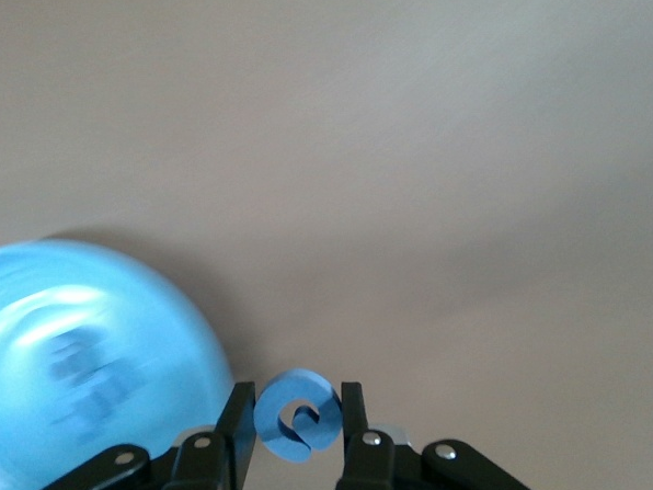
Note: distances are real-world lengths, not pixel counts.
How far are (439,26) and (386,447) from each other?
0.711ft

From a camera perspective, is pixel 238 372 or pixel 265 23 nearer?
pixel 265 23

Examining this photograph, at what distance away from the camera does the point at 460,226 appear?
24.9 centimetres

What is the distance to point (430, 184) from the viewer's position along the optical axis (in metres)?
0.246

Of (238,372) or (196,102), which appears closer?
(196,102)

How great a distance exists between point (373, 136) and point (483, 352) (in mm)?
147

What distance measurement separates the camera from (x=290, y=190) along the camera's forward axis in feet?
0.812

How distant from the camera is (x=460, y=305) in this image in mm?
256

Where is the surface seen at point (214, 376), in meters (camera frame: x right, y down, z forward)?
(-0.066, 0.077, 0.248)

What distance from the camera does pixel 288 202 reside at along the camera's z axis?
9.79 inches

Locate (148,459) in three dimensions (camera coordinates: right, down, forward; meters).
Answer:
(-0.047, 0.056, 0.109)

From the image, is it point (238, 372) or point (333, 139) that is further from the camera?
point (238, 372)

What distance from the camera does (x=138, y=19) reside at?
235 millimetres

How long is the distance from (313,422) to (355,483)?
0.059m

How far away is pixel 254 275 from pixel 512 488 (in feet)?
0.611

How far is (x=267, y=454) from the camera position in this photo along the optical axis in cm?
27.1

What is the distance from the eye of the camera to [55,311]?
250 millimetres

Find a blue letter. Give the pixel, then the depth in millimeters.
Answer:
(296, 416), 149 millimeters
